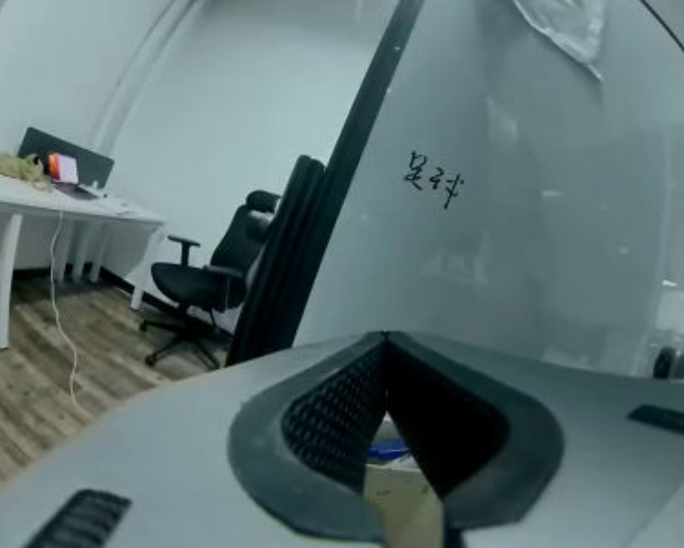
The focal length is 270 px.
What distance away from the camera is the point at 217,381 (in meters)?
0.085

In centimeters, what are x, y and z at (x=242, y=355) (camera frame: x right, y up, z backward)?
(-6.8, -5.8, -19.4)

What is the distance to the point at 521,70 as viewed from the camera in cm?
17.5

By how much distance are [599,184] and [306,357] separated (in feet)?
1.038

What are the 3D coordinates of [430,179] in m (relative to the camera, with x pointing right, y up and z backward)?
(0.066, 0.070, -0.190)

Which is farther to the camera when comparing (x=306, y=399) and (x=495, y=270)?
(x=495, y=270)

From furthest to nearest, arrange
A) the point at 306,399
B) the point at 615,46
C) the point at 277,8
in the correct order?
1. the point at 277,8
2. the point at 615,46
3. the point at 306,399

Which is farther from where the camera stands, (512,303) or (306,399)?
(512,303)

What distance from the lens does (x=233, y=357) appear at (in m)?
0.194

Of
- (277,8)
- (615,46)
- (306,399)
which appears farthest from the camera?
(277,8)

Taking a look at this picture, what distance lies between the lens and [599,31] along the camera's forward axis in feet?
0.540

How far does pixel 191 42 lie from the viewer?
1.714 m

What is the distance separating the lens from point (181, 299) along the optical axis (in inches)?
64.33

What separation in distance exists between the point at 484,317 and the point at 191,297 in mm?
1794

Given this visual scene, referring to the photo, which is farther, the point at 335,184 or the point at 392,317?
the point at 392,317

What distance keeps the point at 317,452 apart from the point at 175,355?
210.1 centimetres

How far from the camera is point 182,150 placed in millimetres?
1901

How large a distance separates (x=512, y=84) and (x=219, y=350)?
2261 mm

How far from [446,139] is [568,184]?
0.453 ft

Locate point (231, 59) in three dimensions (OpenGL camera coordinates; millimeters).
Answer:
(-977, 1666, -1758)

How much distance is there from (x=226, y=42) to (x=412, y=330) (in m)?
2.654

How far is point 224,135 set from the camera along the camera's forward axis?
1882mm

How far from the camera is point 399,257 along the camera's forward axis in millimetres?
200
